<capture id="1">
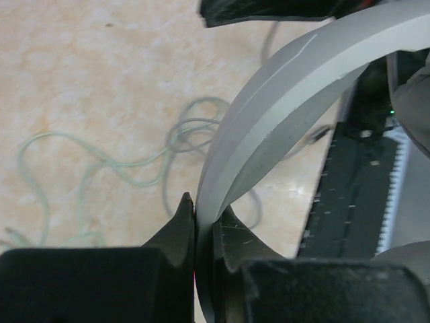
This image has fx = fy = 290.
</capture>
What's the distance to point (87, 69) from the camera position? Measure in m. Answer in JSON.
{"estimate_m": 0.504}
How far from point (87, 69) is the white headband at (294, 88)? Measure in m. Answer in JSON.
{"estimate_m": 0.504}
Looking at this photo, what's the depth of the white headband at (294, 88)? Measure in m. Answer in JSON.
{"estimate_m": 0.088}
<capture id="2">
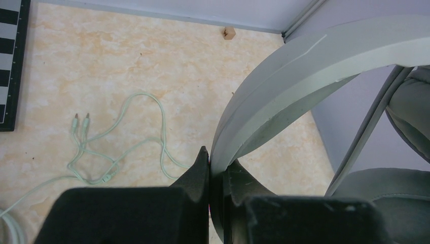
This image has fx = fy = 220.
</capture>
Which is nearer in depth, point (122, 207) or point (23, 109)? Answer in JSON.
{"estimate": "point (122, 207)"}
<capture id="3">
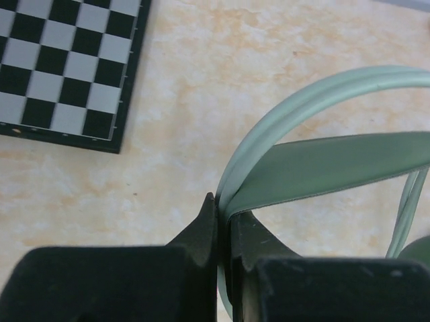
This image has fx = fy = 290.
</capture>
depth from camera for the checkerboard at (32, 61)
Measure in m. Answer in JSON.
{"estimate_m": 0.374}
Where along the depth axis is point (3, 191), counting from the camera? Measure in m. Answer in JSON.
{"estimate_m": 0.367}
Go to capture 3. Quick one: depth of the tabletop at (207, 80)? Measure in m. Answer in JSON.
{"estimate_m": 0.433}
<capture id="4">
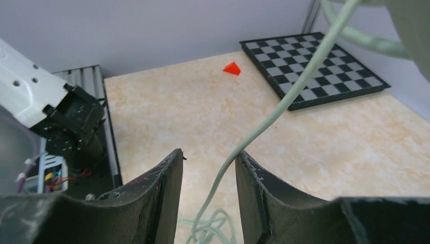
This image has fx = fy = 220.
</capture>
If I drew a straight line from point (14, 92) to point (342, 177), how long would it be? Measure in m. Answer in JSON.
{"estimate_m": 0.531}
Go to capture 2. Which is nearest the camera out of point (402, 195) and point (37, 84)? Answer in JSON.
{"estimate": "point (402, 195)"}
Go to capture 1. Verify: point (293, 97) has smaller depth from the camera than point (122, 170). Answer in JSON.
{"estimate": true}
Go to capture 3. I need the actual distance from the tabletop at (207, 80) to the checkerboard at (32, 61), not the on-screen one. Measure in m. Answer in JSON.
{"estimate_m": 0.227}
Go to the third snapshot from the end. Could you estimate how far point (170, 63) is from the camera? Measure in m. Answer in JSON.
{"estimate_m": 0.605}
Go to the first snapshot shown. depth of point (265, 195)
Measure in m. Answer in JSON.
{"estimate_m": 0.472}
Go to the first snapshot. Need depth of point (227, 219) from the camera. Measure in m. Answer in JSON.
{"estimate_m": 0.111}
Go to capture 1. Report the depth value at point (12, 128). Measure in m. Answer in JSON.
{"estimate_m": 0.462}
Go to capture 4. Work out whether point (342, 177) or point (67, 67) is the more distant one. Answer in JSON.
{"estimate": "point (67, 67)"}
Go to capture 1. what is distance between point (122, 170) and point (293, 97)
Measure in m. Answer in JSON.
{"estimate_m": 0.411}
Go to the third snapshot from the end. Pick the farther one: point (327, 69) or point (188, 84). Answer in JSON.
{"estimate": "point (188, 84)"}
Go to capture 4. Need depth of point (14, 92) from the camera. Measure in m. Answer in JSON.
{"estimate_m": 0.259}
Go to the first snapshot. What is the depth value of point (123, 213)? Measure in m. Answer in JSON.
{"estimate_m": 0.443}
